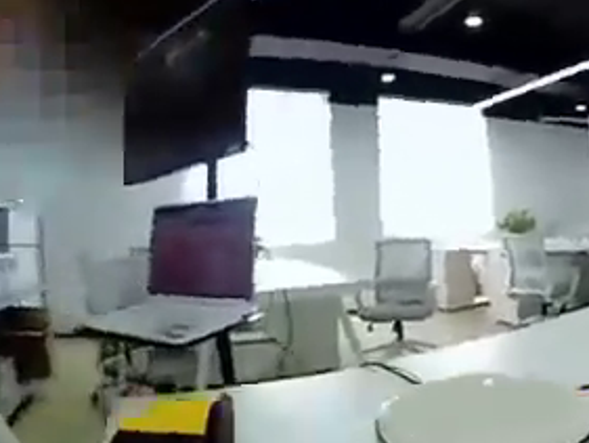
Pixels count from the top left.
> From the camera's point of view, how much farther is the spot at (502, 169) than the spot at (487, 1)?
1.96m
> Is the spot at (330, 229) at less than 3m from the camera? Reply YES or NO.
NO
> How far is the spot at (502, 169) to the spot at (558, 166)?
0.92m
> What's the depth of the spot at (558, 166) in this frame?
5.14m
